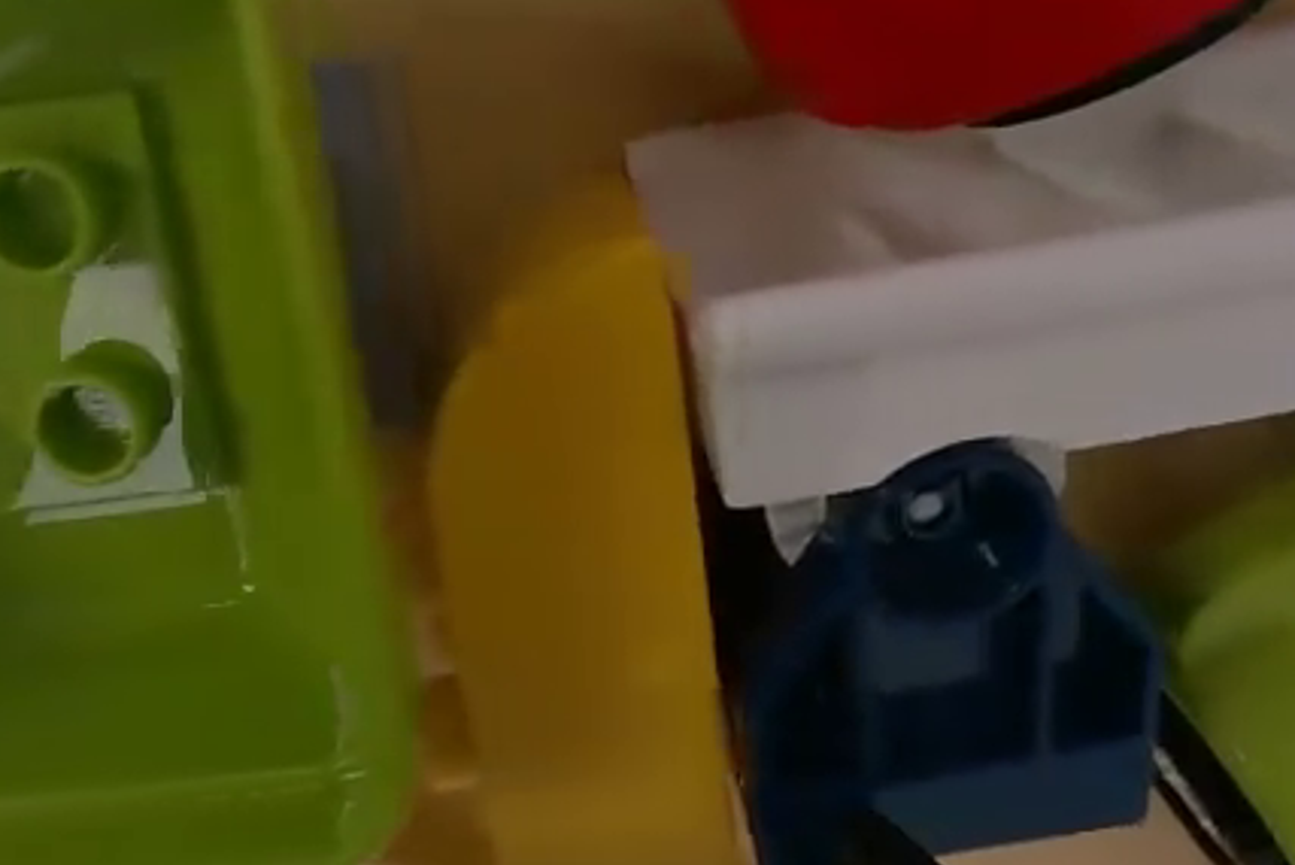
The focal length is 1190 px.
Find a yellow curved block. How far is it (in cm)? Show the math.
Location: (562, 459)
Endpoints: (443, 611), (702, 578)
Span in pixels = sqrt((702 - 443)^2 + (611 - 578)^2) = 261 px
Real span: about 2.0 cm
Distance from the camera = focal length * real span / span in pixels = 1190 * 2.0 / 261 = 9.1 cm
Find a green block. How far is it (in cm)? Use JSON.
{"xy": [43, 235], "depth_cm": 9.2}
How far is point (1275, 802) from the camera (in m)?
0.103
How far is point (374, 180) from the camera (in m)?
0.107
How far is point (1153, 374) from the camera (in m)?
0.078
